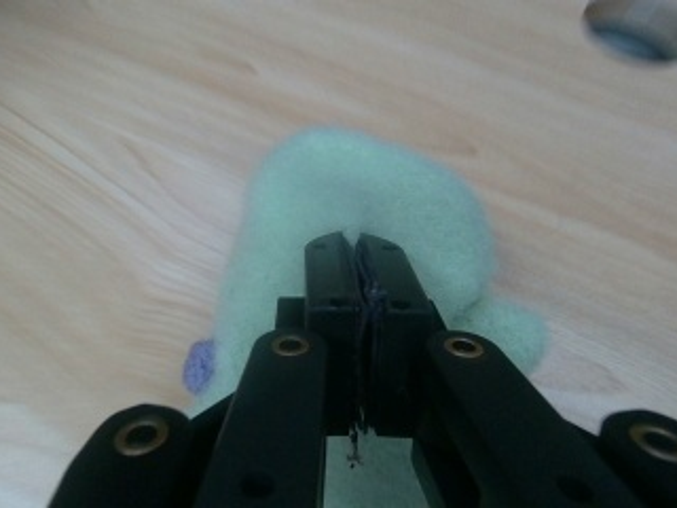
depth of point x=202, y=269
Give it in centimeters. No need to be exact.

15 centimeters.

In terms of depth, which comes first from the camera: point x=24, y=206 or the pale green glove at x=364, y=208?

The pale green glove at x=364, y=208.

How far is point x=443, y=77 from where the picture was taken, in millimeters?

198 millimeters.

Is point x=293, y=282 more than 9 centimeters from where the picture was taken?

Yes.

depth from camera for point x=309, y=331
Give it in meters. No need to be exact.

0.08 meters.

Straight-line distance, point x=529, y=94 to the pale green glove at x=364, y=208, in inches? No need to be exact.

4 inches.

